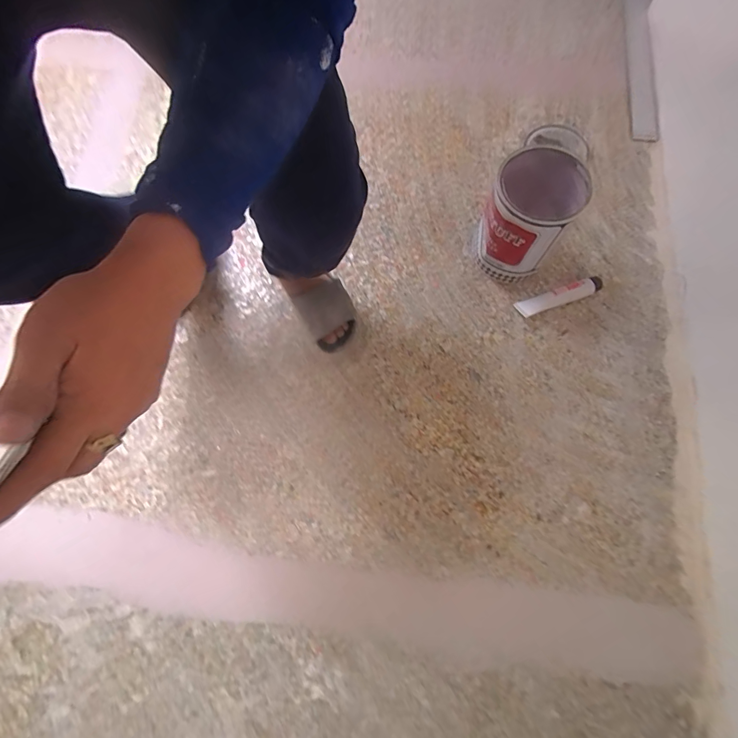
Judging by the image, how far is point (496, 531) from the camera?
0.68 meters

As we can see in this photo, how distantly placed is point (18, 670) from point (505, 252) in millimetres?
1142

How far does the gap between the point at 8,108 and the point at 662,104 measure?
124.3 cm

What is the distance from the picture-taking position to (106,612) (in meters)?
0.66

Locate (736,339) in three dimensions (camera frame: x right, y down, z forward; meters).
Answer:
(0.724, -0.058, 0.737)

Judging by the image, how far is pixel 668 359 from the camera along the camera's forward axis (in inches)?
29.41

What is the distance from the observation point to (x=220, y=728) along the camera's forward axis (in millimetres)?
611

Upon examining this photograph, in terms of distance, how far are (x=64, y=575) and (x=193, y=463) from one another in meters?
0.29

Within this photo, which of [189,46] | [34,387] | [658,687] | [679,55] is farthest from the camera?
[679,55]

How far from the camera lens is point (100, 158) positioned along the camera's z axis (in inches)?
37.21

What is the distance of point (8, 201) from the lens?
417mm

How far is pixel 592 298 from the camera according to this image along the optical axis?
788 mm

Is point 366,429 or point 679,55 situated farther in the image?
point 679,55

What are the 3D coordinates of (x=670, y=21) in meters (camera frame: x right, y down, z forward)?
(0.715, -0.824, 0.887)

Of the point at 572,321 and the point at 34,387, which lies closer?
the point at 34,387

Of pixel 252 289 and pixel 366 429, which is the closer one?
pixel 366 429

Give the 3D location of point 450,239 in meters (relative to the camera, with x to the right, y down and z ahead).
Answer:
(0.183, -0.291, 0.840)

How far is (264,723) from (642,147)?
1.41 metres

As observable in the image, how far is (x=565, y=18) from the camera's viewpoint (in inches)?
39.39

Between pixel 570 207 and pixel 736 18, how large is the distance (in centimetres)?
46.6

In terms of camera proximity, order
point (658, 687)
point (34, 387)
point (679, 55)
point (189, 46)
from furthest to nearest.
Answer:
point (679, 55)
point (658, 687)
point (189, 46)
point (34, 387)

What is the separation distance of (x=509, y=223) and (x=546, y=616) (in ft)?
2.24

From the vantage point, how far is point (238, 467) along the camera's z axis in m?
0.72
